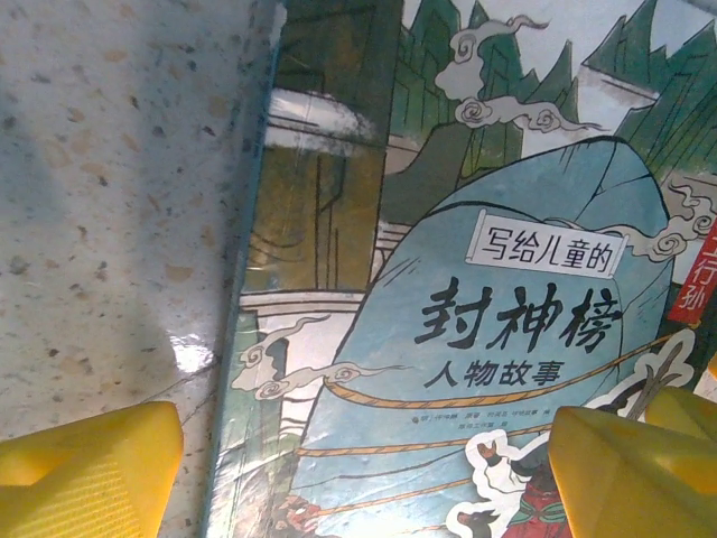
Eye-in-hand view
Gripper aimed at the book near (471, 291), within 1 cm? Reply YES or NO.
NO

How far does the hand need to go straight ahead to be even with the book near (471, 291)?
34 mm

